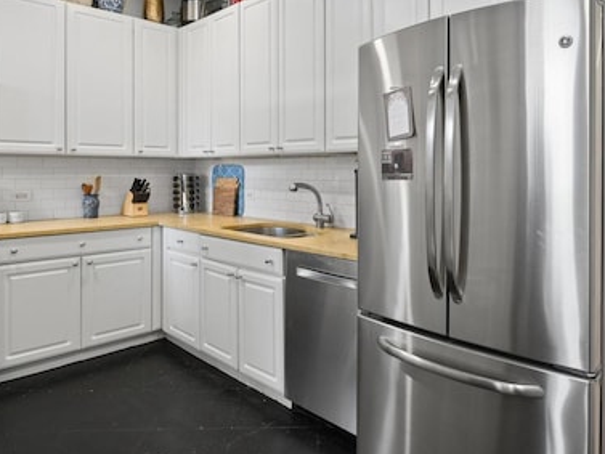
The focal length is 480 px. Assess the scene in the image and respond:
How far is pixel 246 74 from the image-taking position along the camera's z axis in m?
3.27

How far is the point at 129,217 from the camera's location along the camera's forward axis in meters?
3.85

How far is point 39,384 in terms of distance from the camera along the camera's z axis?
3101mm

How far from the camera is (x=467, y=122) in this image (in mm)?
1369

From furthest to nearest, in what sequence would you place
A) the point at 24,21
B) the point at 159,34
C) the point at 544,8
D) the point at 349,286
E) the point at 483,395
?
the point at 159,34 > the point at 24,21 > the point at 349,286 > the point at 483,395 > the point at 544,8

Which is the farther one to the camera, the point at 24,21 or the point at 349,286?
the point at 24,21

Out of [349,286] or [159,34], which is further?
[159,34]

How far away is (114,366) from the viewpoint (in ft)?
10.9

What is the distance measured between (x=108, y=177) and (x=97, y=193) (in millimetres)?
202

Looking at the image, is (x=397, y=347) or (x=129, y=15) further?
(x=129, y=15)

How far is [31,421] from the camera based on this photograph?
2673 millimetres

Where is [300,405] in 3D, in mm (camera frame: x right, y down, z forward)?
(7, 876, 2511)

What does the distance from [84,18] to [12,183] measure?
1260mm

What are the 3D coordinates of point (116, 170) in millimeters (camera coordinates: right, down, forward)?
(-1482, -475, 4002)

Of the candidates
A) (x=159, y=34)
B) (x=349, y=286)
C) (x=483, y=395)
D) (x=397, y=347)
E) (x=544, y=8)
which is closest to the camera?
(x=544, y=8)

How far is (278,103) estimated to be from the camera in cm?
304

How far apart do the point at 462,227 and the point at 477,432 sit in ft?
1.98

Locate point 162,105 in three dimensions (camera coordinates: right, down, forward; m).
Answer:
(-1.11, -1.00, 3.89)

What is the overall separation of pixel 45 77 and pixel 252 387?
2.44 m

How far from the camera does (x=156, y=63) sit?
381 cm

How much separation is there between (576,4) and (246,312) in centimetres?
222

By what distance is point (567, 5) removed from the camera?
1.13m
